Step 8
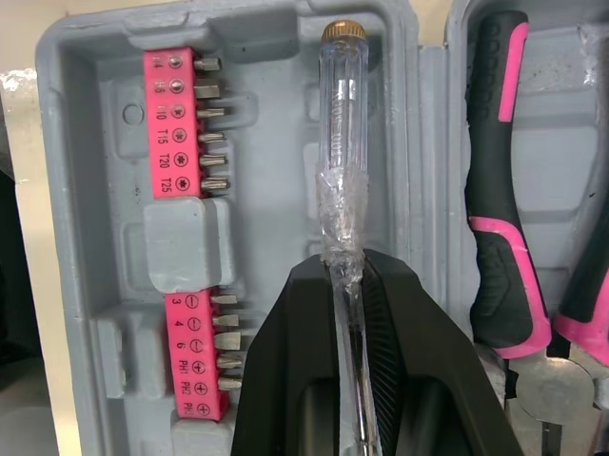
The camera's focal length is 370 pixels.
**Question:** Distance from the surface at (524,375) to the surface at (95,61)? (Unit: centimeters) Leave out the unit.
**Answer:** 18

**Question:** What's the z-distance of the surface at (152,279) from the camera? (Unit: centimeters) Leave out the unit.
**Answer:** 12

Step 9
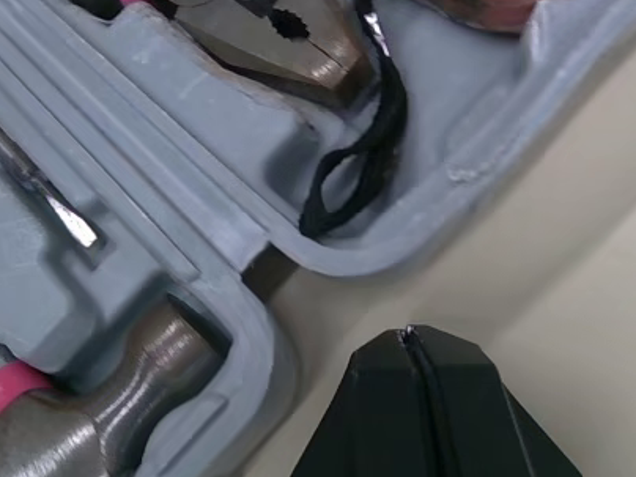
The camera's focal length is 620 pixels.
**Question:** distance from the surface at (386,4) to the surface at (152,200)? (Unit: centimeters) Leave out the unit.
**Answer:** 6

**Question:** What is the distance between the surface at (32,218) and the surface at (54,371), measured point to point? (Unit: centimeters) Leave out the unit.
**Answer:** 3

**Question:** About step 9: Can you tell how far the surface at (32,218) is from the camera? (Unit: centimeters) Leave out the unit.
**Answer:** 13

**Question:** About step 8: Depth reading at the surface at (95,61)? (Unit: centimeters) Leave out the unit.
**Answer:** 13

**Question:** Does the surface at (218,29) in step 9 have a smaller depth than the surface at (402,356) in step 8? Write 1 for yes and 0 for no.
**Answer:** 0

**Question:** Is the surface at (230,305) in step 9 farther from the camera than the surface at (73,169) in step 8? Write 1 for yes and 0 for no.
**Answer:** 0

